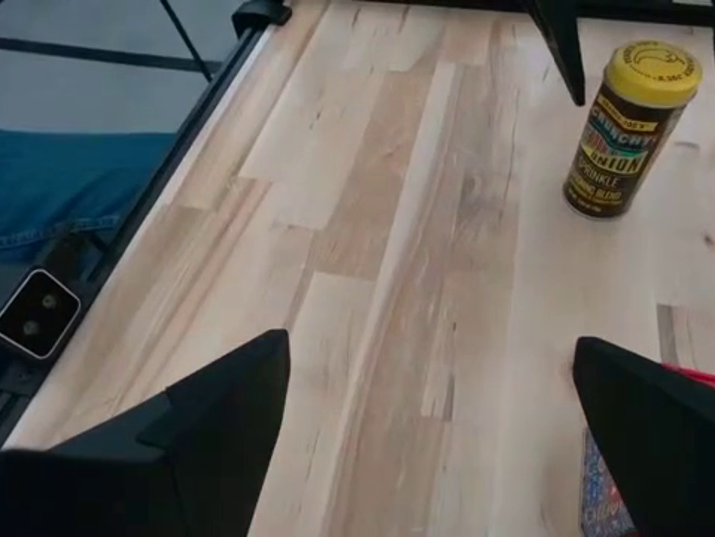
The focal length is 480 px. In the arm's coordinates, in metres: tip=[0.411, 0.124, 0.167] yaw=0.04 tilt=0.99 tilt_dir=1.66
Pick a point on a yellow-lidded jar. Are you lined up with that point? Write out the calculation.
Yellow-lidded jar: pixel (653, 72)
Going straight down, the gripper lands at: (431, 504)
Gap right in the picture ≈ 0.128 m
Gap up in the picture ≈ 0.192 m
Picture right, in the arm's axes = (cos(yaw), sin(yaw)) = (cos(0.04), sin(0.04)) = (0.999, 0.040)
Picture up, in the arm's axes = (-sin(yaw), cos(yaw)) = (-0.040, 0.999)
Move = gap right * picture right + gap up * picture up = 0.128 * (0.999, 0.040) + 0.192 * (-0.040, 0.999) = (0.120, 0.197) m
Target = tip + move = (0.411, 0.124) + (0.120, 0.197) = (0.531, 0.321) m
Distance to move = sqrt(0.120^2 + 0.197^2) = 0.231 m
Lined up (within 0.02 m)? 0.231 >= 0.02, so no
